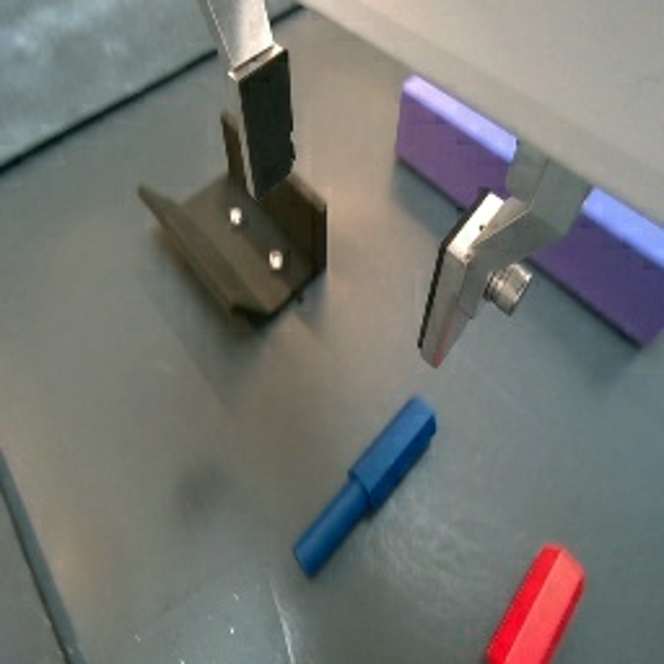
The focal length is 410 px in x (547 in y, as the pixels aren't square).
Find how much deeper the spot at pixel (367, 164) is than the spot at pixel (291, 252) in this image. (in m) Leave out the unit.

0.059

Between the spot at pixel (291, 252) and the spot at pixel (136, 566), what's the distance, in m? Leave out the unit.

0.189

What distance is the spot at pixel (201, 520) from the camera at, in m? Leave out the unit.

0.232

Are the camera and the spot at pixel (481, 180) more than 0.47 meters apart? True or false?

false

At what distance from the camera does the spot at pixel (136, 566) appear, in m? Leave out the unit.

0.220

